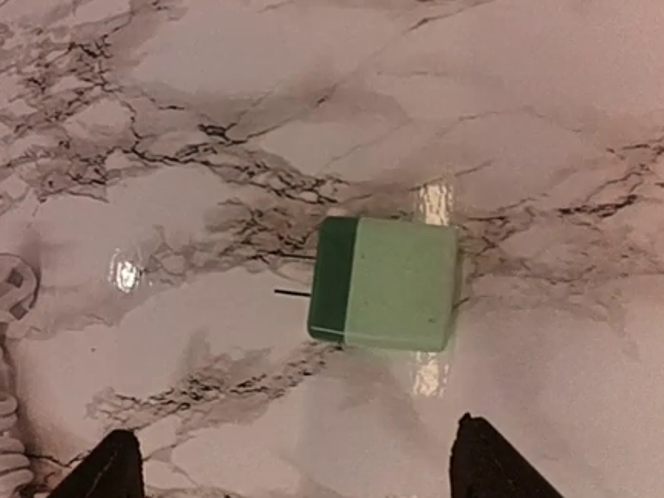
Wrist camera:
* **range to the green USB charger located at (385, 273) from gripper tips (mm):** 77
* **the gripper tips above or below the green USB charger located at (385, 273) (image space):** below
